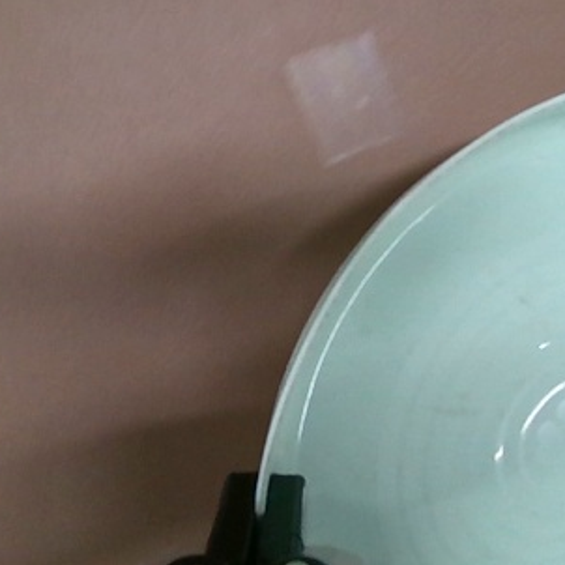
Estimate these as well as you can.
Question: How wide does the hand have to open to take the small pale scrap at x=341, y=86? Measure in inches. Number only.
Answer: 1.0

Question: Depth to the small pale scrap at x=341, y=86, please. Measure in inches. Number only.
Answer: 7.6

